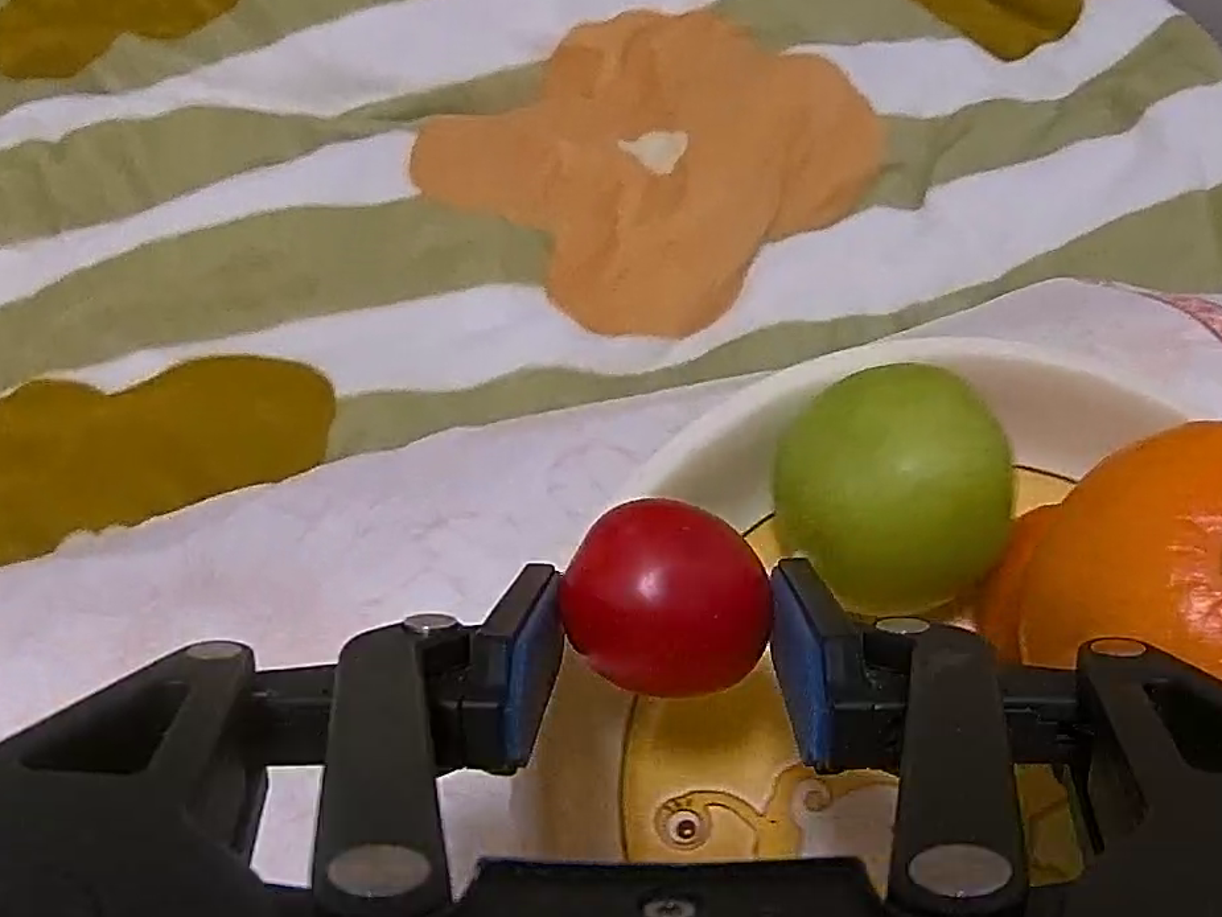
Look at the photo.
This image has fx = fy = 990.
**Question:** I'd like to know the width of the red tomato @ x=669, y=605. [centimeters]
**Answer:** 3.2 centimeters.

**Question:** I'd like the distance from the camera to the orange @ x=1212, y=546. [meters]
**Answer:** 0.120 meters.

